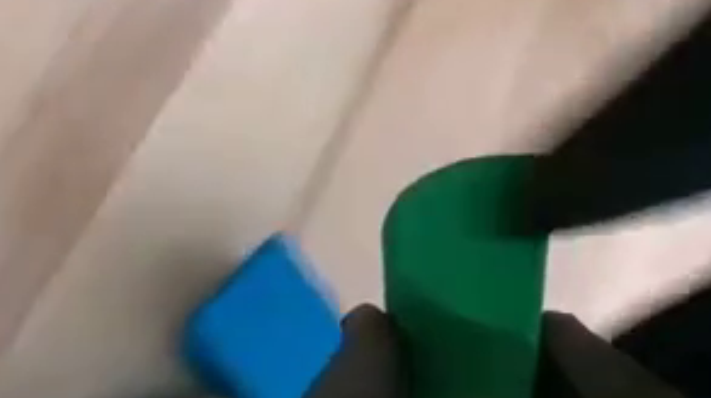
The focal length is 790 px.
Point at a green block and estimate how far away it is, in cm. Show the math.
Pixel: (462, 265)
Edges: (396, 325), (539, 325)
Size in pixels = 539 - 396 = 143 px
Physical size: about 1.8 cm
Distance from the camera = focal length * physical size / size in pixels = 790 * 1.8 / 143 = 9.9 cm
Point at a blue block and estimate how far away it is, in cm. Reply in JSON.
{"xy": [263, 331], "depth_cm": 17.0}
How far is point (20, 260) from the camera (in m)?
0.159
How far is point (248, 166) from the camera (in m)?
0.196
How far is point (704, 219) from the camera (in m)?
0.332
